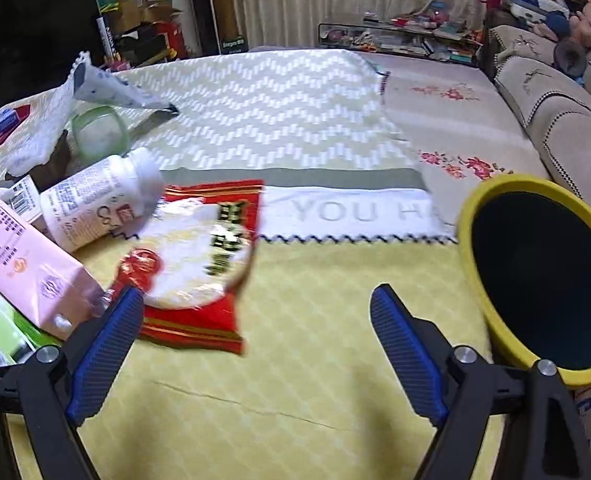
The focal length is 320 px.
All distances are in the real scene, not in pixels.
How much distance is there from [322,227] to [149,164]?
11.9cm

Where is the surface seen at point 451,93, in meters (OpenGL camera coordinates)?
(0.891, 0.771, -1.495)

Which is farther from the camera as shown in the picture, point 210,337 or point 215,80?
point 215,80

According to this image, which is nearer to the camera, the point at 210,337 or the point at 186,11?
the point at 210,337

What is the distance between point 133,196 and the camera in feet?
0.604

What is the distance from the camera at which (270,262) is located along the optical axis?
7.12 inches

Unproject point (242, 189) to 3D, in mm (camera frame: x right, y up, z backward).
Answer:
(-32, 31, -192)

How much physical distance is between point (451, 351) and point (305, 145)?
0.692 feet

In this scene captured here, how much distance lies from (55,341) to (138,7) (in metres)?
2.247

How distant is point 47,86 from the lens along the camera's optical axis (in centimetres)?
120.7

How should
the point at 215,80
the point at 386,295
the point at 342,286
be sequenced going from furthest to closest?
the point at 215,80, the point at 342,286, the point at 386,295

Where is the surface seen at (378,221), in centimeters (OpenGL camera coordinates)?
(5.3, 1.1, -19.8)

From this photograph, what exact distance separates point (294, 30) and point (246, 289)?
2.796m

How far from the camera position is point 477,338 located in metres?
0.145

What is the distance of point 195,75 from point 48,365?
383 millimetres

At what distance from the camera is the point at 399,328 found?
0.092 m

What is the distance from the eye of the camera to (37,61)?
108.9cm

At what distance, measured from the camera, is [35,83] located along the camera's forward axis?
113.1 centimetres

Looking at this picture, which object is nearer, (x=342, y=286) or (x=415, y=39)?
(x=342, y=286)

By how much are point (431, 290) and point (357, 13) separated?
9.058 ft

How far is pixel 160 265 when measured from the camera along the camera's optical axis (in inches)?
6.02

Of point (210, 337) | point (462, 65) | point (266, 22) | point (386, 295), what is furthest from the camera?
point (266, 22)

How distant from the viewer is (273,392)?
13.3 centimetres
